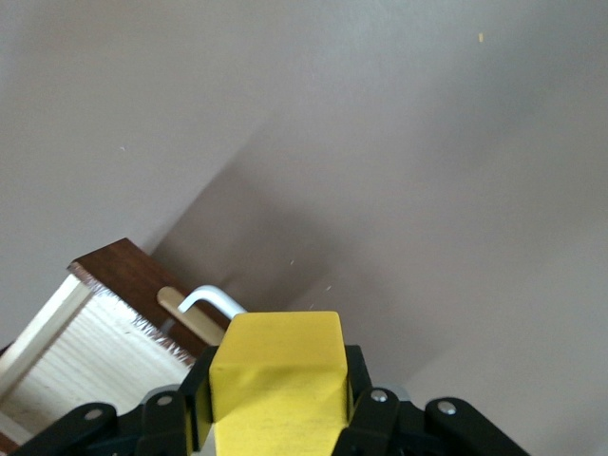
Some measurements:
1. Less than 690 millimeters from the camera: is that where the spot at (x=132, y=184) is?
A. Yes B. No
A.
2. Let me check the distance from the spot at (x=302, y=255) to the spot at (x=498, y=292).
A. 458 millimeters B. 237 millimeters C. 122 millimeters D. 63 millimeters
B.
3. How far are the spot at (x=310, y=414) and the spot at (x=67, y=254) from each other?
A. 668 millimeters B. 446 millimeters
B.
